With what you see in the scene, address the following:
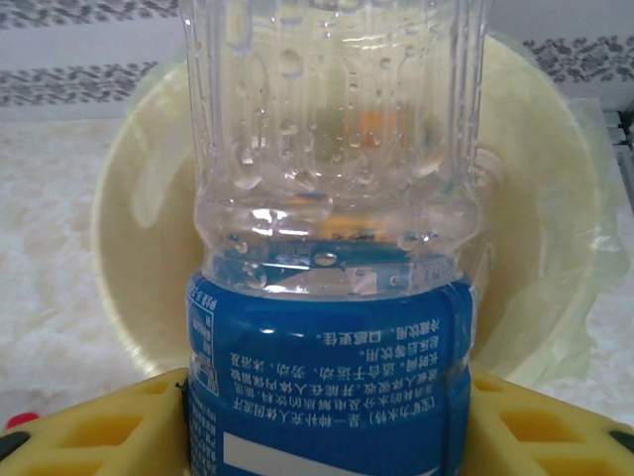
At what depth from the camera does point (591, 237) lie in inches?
6.63

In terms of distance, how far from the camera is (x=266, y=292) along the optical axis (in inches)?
2.52

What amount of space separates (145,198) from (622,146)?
2.034 ft

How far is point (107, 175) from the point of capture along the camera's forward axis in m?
0.221

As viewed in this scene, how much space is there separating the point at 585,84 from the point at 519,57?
42.1 centimetres

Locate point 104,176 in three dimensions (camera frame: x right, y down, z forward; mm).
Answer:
(-121, -37, 219)

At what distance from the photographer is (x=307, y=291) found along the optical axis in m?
0.062

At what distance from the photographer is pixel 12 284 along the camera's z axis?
1.797 ft

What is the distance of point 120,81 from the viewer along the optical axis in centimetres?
58.6

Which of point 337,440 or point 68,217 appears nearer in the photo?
point 337,440

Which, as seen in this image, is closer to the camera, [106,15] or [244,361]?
[244,361]

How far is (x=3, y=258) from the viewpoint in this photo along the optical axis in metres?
0.568

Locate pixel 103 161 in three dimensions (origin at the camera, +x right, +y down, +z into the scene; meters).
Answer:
(-0.344, -0.130, 0.623)

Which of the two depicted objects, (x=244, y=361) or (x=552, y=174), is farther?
(x=552, y=174)

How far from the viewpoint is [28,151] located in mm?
653

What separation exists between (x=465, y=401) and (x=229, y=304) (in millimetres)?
47

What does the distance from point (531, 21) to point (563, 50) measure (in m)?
0.069

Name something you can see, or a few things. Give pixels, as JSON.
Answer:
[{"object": "clear bottle", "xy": [332, 249]}]
